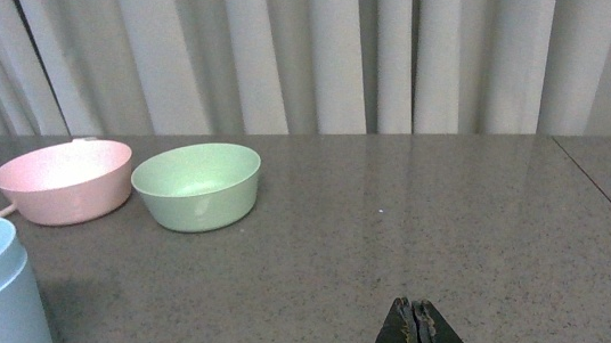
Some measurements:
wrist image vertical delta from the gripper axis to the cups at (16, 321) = 4 inches down
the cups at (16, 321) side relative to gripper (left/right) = left
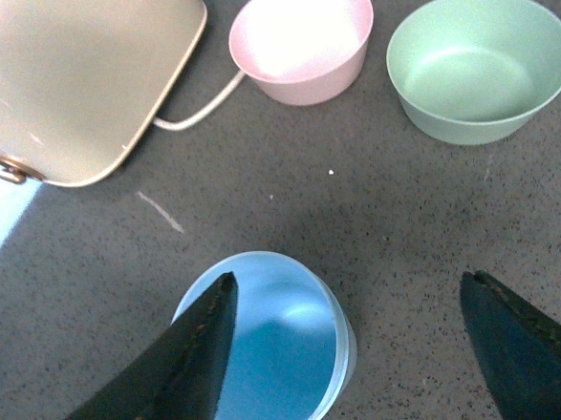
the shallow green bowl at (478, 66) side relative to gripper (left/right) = right
